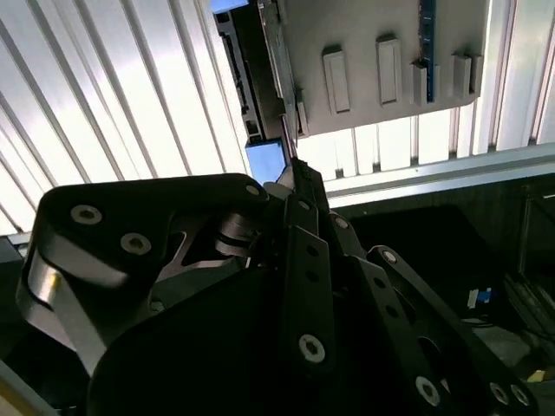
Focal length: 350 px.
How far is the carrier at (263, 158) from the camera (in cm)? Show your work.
Real size ≈ 2.0 cm
Opposite edges: (249, 162), (284, 154)
Size in pixels = √((284 − 249)² + (162 − 154)²) = 36 px
Distance from the camera = focal length × real size / size in pixels = 350 × 2.0 / 36 = 19.4 cm
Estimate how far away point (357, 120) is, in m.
0.331
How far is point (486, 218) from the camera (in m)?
1.326
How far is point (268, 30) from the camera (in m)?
0.168
